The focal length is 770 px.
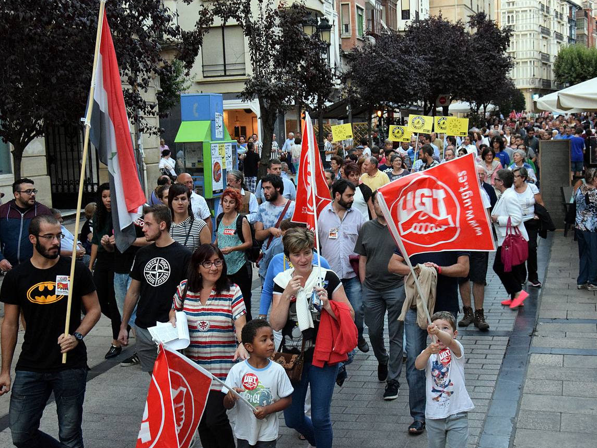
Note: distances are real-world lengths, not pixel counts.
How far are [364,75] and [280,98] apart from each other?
1511cm

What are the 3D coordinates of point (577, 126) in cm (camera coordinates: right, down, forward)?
(1063, -371, 2937)

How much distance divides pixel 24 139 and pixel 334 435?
6.69m

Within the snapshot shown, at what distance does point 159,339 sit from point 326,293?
1.12 meters

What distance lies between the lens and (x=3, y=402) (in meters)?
7.14

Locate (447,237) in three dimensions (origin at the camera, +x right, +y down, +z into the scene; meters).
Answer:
(1.06, 0.09, 5.49)

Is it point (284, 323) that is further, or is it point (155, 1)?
point (155, 1)

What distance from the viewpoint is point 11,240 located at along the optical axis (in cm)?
867

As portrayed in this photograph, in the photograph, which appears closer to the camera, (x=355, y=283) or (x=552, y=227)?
(x=355, y=283)

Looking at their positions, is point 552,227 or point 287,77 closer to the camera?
point 552,227

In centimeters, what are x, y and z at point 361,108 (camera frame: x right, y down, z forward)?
(288, -526, 3523)

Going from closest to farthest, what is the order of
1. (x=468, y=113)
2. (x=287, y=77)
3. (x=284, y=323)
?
(x=284, y=323) → (x=287, y=77) → (x=468, y=113)

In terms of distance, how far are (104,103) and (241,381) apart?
2.29 meters

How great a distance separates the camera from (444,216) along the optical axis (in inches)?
215

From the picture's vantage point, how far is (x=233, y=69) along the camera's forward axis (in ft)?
120

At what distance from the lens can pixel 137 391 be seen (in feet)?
23.9

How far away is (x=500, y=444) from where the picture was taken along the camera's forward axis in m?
5.78

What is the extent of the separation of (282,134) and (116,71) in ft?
113

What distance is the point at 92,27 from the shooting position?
34.2 ft

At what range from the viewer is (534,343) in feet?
27.9

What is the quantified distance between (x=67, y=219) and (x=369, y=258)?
1413cm

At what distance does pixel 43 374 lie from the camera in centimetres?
486

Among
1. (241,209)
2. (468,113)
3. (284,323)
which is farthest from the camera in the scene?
(468,113)
